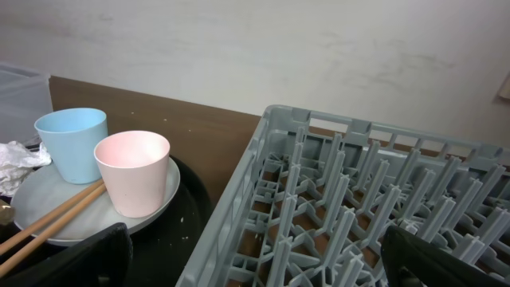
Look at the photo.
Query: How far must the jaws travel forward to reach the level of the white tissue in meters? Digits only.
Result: 0.208
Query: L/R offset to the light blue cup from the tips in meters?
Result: left by 0.212
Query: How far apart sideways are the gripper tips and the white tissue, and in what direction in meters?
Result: left by 0.293
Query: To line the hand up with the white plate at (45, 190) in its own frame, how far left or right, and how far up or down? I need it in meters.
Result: left by 0.265 and down by 0.119
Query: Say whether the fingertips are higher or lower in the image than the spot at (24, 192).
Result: lower
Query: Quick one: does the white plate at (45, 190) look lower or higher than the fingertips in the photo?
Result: higher
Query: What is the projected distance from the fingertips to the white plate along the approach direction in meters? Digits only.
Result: 0.196
